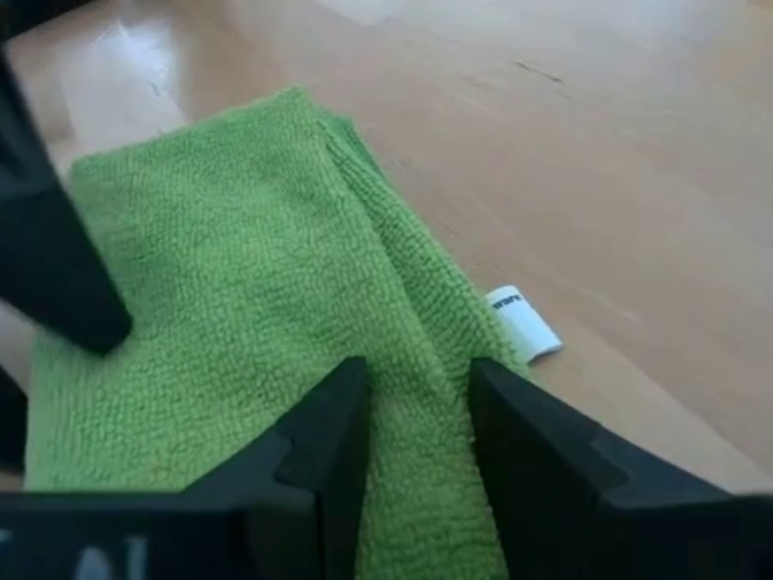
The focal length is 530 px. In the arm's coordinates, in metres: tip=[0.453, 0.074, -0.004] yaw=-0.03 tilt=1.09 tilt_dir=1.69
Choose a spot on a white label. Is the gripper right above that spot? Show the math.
White label: at (525, 323)
Where the gripper would land: (426, 380)
Error right in the image ≈ 0.023 m
Error up in the image ≈ 0.015 m
Image right, in the arm's axes = (cos(yaw), sin(yaw)) = (cos(-0.03), sin(-0.03)) = (1.000, -0.030)
Image up, in the arm's axes = (-sin(yaw), cos(yaw)) = (0.030, 1.000)
Move = error right × image right + error up × image up = 0.023 × (1.000, -0.030) + 0.015 × (0.030, 1.000) = (0.023, 0.014) m
Goal = tip + move = (0.453, 0.074) + (0.023, 0.014) = (0.476, 0.088) m
Length of the move = √(0.023² + 0.014²) = 0.027 m
Lined up (within 0.02 m)? 0.027 ≥ 0.02, so no
